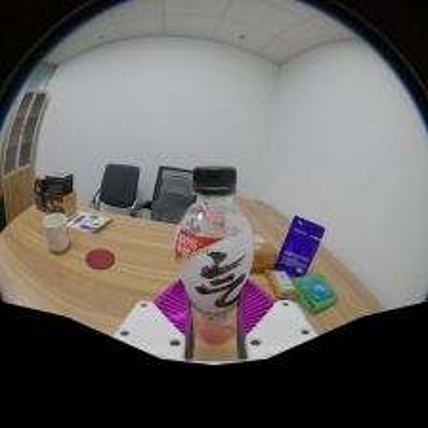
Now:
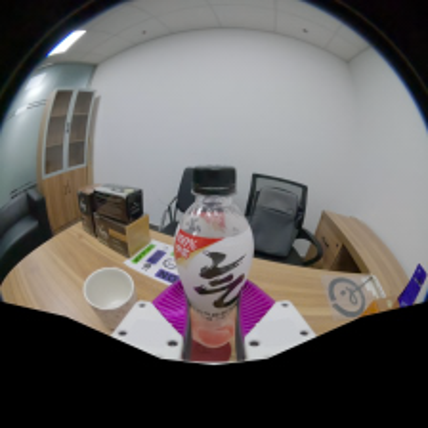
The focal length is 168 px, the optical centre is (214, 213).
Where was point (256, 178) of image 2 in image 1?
[162, 170]
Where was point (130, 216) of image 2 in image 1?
[66, 190]
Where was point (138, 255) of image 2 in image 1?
[70, 218]
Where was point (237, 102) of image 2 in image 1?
[156, 105]
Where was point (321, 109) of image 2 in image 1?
[232, 109]
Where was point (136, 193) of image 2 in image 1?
[70, 176]
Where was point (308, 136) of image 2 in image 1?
[215, 133]
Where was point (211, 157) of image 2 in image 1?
[129, 154]
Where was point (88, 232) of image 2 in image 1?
[39, 209]
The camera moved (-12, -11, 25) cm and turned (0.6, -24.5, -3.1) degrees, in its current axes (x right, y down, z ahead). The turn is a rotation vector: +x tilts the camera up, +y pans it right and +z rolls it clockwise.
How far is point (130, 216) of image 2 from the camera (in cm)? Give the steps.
Same point in image 1: (66, 190)
Lens distortion: too large to triangulate
Estimated depth ≈ 36.4 cm
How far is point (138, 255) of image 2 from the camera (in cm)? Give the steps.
Same point in image 1: (70, 218)
Lens distortion: too large to triangulate
Estimated depth ≈ 40.9 cm
